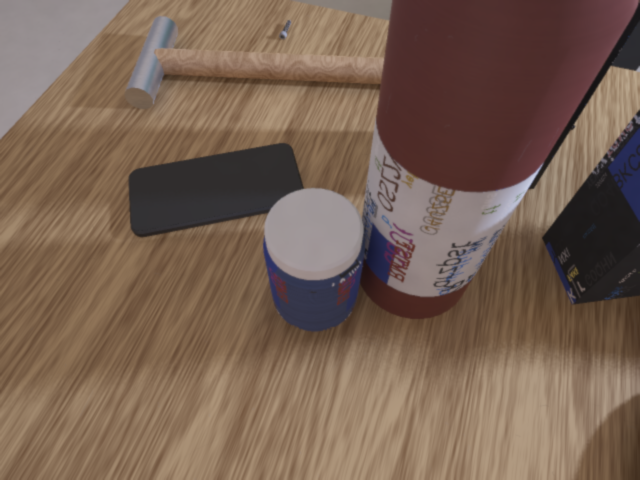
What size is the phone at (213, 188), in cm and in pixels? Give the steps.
Actual span ≈ 14.4 cm
Opposite edges: (129, 205), (298, 172)
Span in the image = sqrt((298 - 129)^2 + (205 - 172)^2) = 172 px
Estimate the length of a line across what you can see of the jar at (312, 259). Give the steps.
Actual span ≈ 5.9 cm
Opposite edges: (265, 259), (362, 259)
Span in the image = 362 - 265 = 97 px
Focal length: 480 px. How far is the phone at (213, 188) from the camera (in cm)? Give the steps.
Distance from the camera = focal length * actual span / span in the image = 480 * 14.4 / 172 = 40.2 cm
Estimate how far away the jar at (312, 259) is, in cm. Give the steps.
Distance from the camera = focal length * actual span / span in the image = 480 * 5.9 / 97 = 29.2 cm
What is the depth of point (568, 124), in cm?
35.1
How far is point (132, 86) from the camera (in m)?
0.446
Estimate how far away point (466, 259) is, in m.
0.281
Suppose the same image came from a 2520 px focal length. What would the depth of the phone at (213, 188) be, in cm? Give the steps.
Distance from the camera = focal length * actual span / span in the image = 2520 * 14.4 / 172 = 211.0 cm
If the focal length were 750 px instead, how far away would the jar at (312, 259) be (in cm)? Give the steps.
Distance from the camera = focal length * actual span / span in the image = 750 * 5.9 / 97 = 45.6 cm
